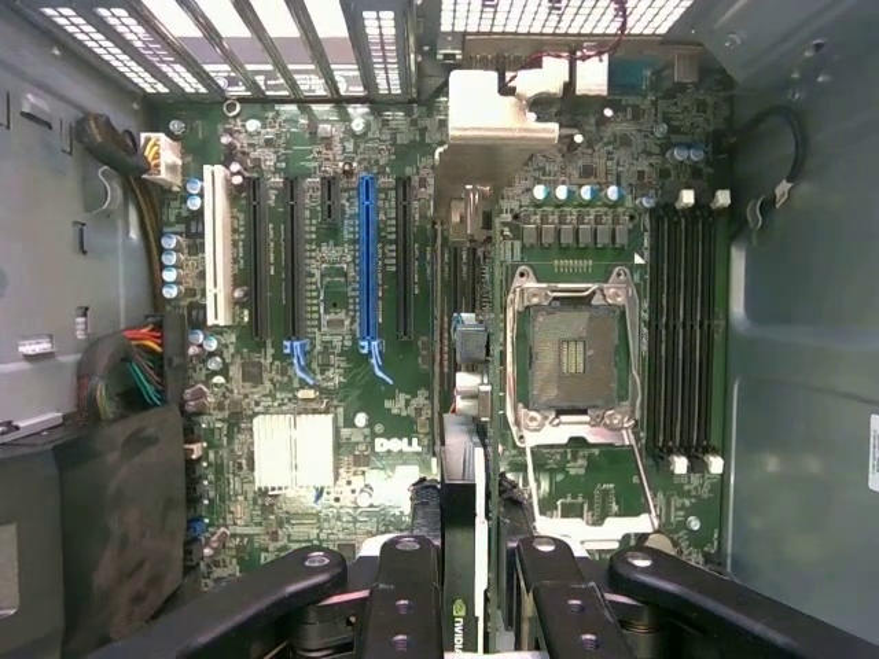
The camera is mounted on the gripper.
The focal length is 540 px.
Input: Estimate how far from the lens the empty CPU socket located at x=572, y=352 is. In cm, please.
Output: I'd estimate 31 cm.
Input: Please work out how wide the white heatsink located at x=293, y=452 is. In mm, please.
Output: 45 mm wide.
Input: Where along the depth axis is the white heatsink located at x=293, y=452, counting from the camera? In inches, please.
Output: Looks like 12 in.
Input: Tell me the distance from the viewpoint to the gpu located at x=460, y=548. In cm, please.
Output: About 13 cm from the camera.
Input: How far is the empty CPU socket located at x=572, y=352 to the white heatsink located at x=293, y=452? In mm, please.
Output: Roughly 167 mm in a straight line.
